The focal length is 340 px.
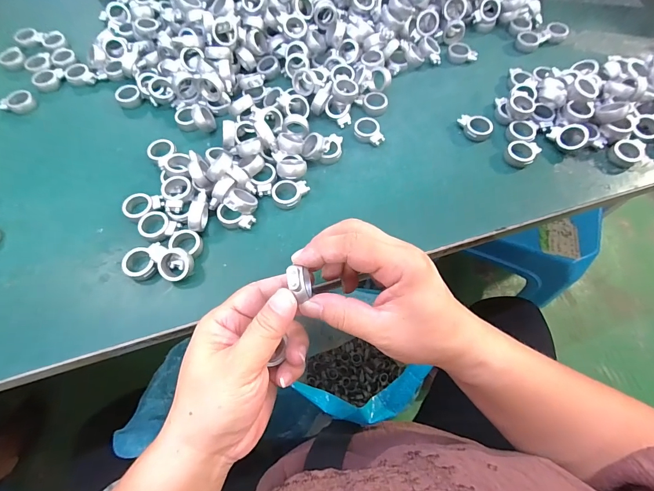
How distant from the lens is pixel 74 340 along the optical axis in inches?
10.18

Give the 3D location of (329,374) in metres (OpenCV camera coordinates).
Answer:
(0.005, 0.322, 0.845)

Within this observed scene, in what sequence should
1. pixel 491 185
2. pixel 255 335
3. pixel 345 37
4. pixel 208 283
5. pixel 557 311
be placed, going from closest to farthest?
1. pixel 255 335
2. pixel 208 283
3. pixel 491 185
4. pixel 345 37
5. pixel 557 311

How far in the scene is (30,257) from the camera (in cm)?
28.7

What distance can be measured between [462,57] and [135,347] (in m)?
0.442

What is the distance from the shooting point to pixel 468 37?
0.415 meters

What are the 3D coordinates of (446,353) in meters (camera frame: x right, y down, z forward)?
(0.073, 0.065, 0.206)

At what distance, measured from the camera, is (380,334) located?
204 mm

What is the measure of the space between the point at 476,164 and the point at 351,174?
0.124m

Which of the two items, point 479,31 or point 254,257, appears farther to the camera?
point 479,31

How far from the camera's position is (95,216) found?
30.6 cm

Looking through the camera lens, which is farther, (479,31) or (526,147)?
(479,31)

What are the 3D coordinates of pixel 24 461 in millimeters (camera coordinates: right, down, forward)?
(-747, 531, 834)

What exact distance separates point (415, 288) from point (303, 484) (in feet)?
0.467

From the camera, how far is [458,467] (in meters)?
0.203

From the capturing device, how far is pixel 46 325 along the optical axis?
26.0cm

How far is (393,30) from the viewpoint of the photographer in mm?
376

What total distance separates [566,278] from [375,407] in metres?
0.447

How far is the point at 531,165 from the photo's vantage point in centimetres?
32.8

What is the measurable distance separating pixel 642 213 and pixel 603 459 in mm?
1172

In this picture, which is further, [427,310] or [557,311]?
[557,311]

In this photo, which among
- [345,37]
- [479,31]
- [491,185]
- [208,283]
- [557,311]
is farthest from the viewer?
[557,311]

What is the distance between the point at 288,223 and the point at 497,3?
0.372m
